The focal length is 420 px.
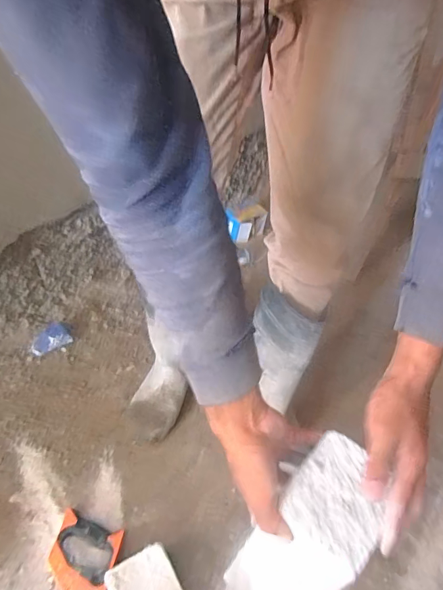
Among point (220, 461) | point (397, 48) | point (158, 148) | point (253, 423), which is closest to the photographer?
point (158, 148)

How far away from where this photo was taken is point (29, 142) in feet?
2.876

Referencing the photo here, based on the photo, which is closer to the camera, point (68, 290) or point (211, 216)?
point (211, 216)

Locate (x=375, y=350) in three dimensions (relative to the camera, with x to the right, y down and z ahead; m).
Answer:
(0.415, 0.153, 1.095)

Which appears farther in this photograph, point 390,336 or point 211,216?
point 390,336

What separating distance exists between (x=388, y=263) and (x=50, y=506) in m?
1.010

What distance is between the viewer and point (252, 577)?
53.2 cm

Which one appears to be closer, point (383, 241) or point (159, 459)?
point (159, 459)

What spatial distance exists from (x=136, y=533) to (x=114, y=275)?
0.692 meters

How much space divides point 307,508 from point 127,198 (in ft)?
1.121

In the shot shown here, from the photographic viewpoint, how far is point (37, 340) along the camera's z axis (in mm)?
1028

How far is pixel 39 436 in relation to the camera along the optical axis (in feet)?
2.899

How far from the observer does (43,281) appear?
1.056m

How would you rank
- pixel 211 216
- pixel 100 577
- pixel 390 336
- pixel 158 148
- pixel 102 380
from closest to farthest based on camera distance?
1. pixel 158 148
2. pixel 211 216
3. pixel 100 577
4. pixel 102 380
5. pixel 390 336

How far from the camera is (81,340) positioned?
1.064 metres

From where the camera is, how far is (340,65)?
1.659 ft

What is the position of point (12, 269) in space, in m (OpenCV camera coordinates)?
(-0.461, -0.049, 0.977)

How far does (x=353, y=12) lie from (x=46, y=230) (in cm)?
75.0

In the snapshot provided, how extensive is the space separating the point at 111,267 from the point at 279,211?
2.374 feet

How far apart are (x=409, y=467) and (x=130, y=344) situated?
80.9 centimetres

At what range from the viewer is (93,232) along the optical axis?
1090mm

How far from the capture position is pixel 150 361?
101.5cm

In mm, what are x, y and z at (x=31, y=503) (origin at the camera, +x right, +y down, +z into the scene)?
(-356, 399, 778)
